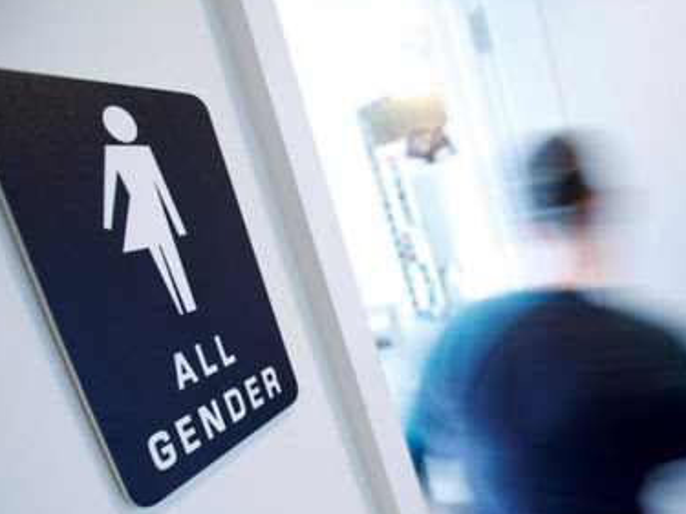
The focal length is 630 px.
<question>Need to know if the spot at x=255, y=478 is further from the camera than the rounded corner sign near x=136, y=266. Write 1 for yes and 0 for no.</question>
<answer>1</answer>
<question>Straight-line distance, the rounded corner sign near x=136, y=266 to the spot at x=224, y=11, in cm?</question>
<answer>20.4</answer>
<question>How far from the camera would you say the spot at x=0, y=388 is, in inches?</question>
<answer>11.1</answer>
